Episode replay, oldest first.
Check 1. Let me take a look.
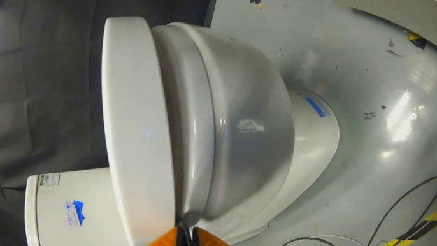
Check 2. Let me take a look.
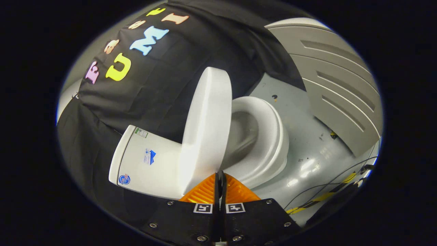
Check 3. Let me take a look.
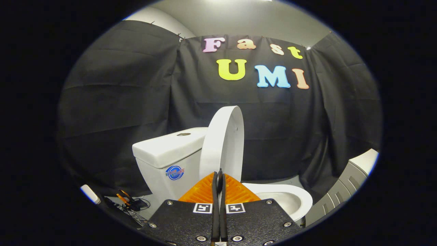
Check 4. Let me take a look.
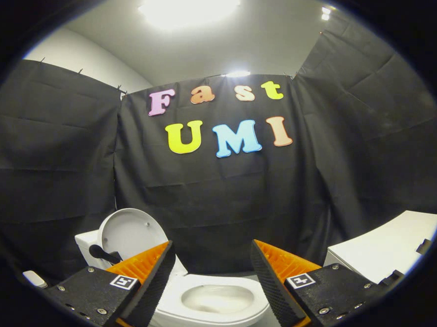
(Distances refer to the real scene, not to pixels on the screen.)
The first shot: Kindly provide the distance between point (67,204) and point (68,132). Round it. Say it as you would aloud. seventy-three centimetres
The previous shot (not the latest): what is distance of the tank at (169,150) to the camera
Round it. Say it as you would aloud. twenty-two centimetres
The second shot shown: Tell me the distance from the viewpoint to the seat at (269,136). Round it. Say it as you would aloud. twenty-four centimetres
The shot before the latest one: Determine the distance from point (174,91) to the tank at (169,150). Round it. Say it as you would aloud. one hundred one centimetres
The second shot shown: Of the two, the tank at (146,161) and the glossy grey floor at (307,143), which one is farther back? the glossy grey floor
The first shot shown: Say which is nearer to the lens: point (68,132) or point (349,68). point (349,68)
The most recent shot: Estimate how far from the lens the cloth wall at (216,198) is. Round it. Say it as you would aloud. one hundred seventeen centimetres
